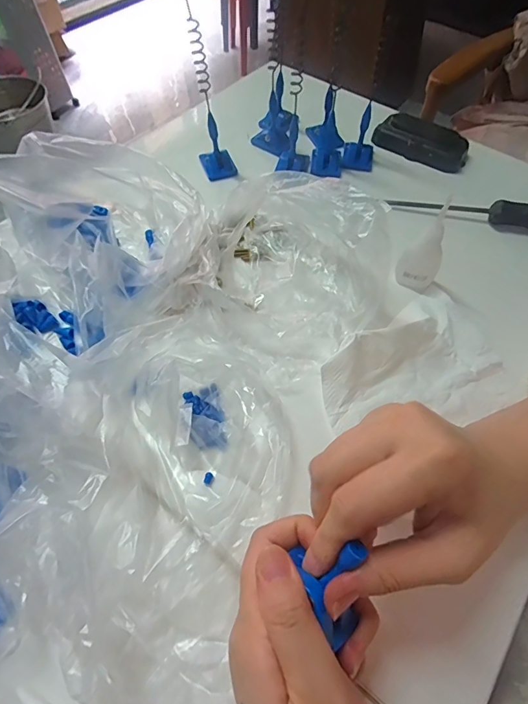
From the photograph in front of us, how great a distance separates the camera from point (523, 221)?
0.396 meters

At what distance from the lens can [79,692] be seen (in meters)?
0.207

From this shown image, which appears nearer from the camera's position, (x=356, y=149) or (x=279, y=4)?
(x=356, y=149)

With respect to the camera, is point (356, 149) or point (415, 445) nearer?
point (415, 445)

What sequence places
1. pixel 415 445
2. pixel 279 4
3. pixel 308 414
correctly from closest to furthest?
pixel 415 445 < pixel 308 414 < pixel 279 4

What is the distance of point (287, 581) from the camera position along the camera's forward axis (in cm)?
17.9

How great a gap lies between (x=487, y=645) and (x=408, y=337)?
203 mm

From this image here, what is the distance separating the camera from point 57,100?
69.50 inches

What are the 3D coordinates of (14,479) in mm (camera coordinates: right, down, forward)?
(-164, 84, 270)

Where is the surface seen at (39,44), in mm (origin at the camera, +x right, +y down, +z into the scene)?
(-884, -1211, 1601)

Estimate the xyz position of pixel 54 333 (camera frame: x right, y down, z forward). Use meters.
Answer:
(-0.176, -0.015, 0.344)

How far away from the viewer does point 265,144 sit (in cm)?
47.8

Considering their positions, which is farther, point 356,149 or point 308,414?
point 356,149

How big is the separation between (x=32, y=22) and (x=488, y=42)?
1633 mm

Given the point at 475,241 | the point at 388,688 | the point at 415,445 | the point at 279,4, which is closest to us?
the point at 415,445

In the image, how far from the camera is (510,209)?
39.7cm

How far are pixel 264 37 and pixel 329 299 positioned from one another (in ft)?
7.681

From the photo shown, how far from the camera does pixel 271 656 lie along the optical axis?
16.5 centimetres

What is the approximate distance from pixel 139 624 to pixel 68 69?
267.9 centimetres

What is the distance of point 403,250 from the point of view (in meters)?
0.350

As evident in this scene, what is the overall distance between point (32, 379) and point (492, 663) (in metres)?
0.305

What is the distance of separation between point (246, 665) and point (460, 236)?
0.428 metres

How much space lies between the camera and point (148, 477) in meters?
0.286
